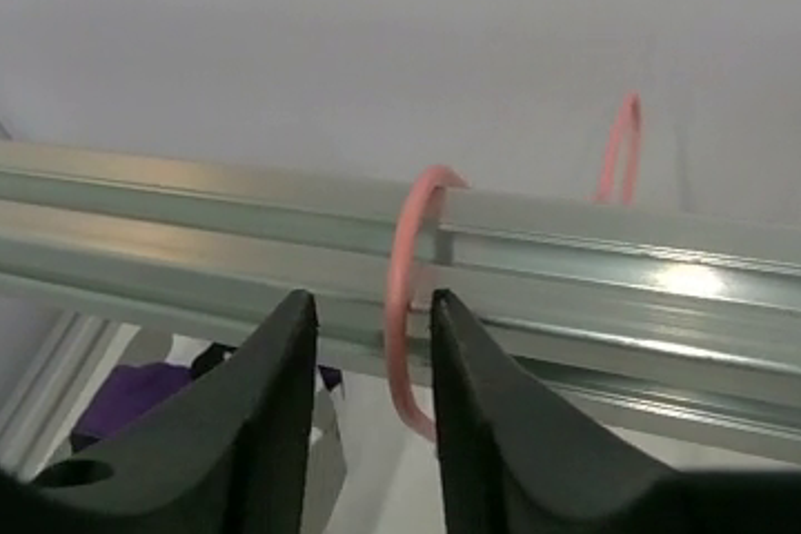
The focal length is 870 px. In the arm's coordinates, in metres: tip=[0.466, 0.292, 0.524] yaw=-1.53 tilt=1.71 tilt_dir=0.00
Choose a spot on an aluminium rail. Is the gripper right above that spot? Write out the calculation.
Aluminium rail: pixel (730, 297)
Going straight down, the gripper lands at: (387, 324)
Offset right in the picture ≈ 0.058 m
Offset up in the picture ≈ -0.004 m
Picture right, in the arm's axes = (cos(yaw), sin(yaw)) = (cos(-1.53), sin(-1.53)) = (0.041, -0.999)
Picture up, in the arm's axes = (-sin(yaw), cos(yaw)) = (0.999, 0.041)
Move = offset right × picture right + offset up × picture up = 0.058 × (0.041, -0.999) + (-0.004) × (0.999, 0.041) = (-0.002, -0.058) m
New position = tip + move = (0.466, 0.292) + (-0.002, -0.058) = (0.464, 0.234) m
Length of the move = √((-0.002)² + (-0.058)²) = 0.058 m
Lined up (within 0.02 m)? 0.058 ≥ 0.02, so no
